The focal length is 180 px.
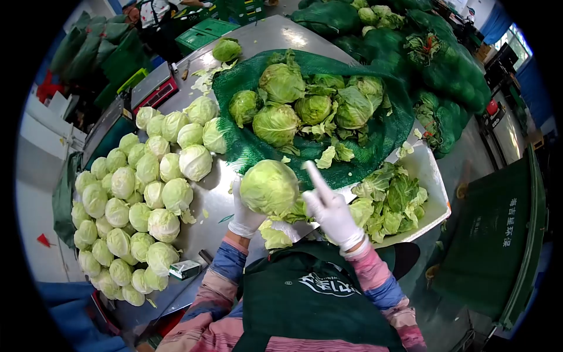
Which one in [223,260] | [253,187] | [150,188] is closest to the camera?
[253,187]

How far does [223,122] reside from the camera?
1.862 ft

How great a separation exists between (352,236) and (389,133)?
1.697ft

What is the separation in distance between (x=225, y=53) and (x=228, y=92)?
32.8cm

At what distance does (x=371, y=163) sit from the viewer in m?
0.58

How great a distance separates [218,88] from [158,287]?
770 mm

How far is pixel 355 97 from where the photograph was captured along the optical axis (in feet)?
1.77

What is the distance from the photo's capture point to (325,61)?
633 mm

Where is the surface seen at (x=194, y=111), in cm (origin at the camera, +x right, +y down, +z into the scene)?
(-37.2, -26.6, 60.3)

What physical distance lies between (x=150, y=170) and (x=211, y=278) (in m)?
0.47

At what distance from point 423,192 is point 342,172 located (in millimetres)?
622

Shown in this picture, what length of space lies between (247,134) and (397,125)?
0.60m

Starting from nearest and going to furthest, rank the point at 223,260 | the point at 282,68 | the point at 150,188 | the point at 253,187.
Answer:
the point at 253,187 → the point at 223,260 → the point at 282,68 → the point at 150,188

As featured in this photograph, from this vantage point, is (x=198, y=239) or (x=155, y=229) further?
(x=198, y=239)

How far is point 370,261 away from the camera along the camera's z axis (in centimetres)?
27.4

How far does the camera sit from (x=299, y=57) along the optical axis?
63.1 cm

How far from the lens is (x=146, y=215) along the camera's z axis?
506 mm

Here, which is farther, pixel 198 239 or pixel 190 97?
pixel 190 97

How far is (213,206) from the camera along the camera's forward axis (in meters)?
0.61

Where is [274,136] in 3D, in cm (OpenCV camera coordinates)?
(-4.7, -13.3, 55.3)

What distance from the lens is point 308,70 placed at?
580 millimetres

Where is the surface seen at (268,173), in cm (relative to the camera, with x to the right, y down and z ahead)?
(-3.6, -1.0, 30.6)

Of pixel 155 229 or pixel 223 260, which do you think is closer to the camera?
pixel 223 260
